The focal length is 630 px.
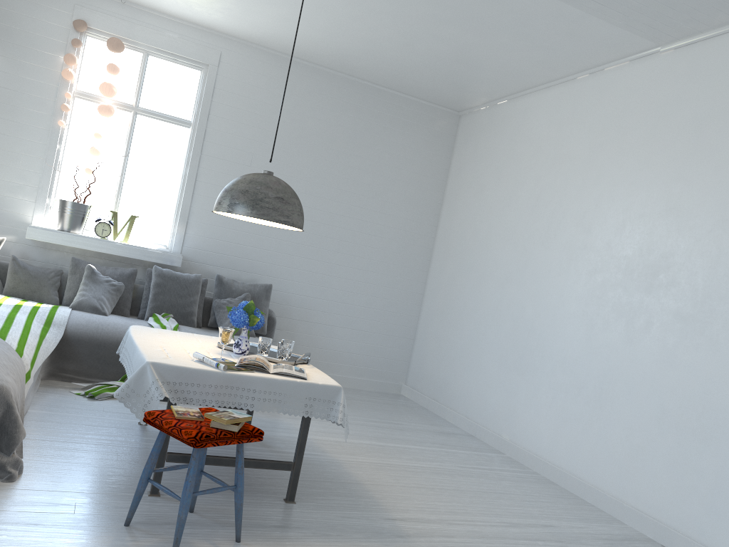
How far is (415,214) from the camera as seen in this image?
7.98m

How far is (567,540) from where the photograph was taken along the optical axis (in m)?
3.99

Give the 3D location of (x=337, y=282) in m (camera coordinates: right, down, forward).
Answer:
(-0.32, -0.03, 7.67)

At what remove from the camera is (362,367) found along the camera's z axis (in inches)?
311

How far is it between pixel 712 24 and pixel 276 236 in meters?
4.69

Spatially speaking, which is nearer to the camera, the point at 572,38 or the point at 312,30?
the point at 572,38

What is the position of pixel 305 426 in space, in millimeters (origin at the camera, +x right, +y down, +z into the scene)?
(-341, 824, 3666)

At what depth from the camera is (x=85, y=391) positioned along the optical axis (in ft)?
16.6

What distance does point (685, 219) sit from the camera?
15.1ft

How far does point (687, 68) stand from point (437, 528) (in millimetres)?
3879

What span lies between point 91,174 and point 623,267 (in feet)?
17.0

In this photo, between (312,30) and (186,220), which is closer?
(312,30)

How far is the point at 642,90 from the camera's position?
5.24 m

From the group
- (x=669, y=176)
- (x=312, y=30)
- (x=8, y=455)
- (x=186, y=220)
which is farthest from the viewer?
(x=186, y=220)

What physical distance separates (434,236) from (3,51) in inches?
201

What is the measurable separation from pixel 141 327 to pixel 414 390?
4141 millimetres

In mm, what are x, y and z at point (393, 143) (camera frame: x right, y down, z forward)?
(356, -1743, 7783)

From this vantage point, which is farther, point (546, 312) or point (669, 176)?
point (546, 312)

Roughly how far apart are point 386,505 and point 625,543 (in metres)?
1.62

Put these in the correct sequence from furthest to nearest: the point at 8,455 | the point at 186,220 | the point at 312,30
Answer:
the point at 186,220, the point at 312,30, the point at 8,455

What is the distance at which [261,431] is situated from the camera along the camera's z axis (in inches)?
119

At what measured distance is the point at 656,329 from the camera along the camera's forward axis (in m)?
4.67

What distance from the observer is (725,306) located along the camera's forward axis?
4.19 meters
